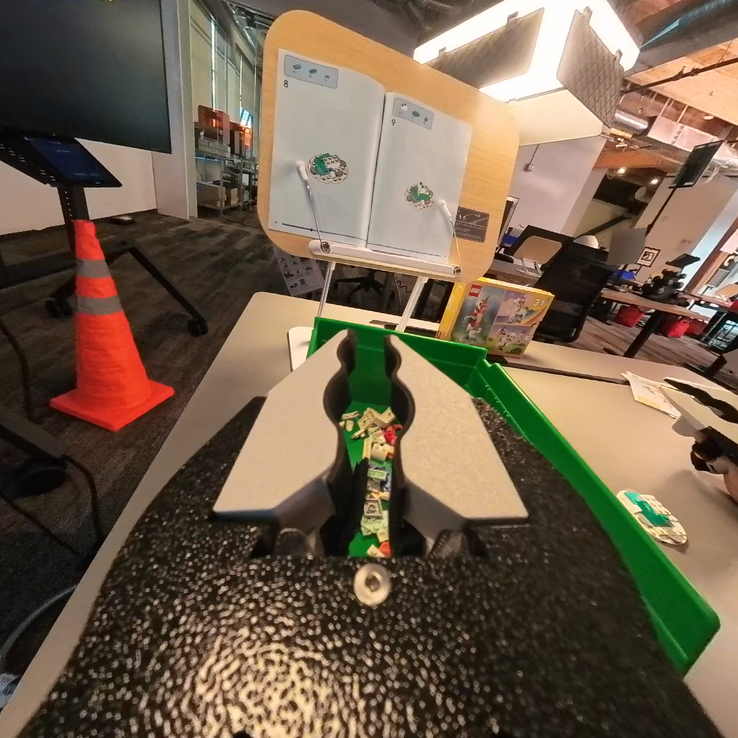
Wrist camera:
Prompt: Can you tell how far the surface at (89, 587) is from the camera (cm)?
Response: About 18.3 cm.

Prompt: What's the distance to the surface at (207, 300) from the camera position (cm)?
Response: About 231.5 cm.

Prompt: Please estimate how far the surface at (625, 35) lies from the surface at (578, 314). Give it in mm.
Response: About 2232 mm.

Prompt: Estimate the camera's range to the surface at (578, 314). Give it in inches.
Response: About 89.9 in.

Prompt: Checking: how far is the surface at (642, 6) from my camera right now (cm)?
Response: About 306.5 cm.

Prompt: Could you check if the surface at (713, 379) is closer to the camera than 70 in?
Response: No.

